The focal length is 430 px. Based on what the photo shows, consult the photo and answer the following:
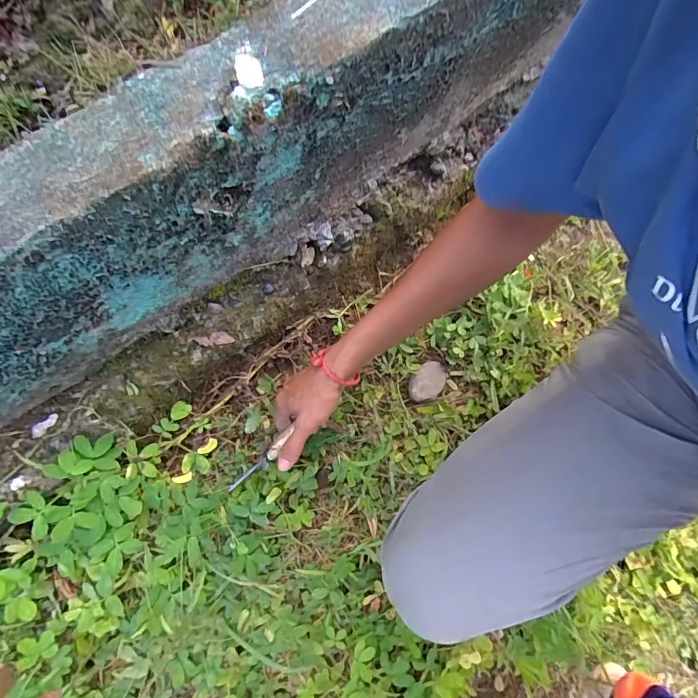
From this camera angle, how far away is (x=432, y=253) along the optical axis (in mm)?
416

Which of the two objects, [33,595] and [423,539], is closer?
[423,539]

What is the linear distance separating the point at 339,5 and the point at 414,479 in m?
0.49

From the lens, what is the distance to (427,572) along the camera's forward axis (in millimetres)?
352

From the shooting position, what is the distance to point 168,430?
49.5 centimetres

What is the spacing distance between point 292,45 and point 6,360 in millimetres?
353

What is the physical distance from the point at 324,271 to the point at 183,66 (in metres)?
0.24

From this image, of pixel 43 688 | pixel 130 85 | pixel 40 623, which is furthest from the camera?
pixel 40 623

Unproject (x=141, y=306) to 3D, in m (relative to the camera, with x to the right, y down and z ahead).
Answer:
(-0.202, -0.041, 0.421)

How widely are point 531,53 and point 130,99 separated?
0.50 metres

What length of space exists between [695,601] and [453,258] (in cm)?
70.1

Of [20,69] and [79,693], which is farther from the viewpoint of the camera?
[79,693]

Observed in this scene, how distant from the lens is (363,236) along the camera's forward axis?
52.6cm

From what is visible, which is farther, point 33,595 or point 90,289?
point 33,595

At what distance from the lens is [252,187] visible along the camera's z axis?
40.1cm

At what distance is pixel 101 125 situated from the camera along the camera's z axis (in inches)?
13.01

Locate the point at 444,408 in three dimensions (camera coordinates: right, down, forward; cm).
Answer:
(12.4, 7.7, 56.3)

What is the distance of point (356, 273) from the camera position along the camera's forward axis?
0.59 meters

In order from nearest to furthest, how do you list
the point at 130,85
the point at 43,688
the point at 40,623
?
1. the point at 130,85
2. the point at 43,688
3. the point at 40,623

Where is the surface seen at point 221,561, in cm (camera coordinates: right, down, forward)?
(-14.4, 24.0, 49.0)

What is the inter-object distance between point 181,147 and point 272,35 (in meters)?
0.13

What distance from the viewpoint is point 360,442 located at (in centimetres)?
56.1

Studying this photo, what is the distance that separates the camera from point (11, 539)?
0.45 meters
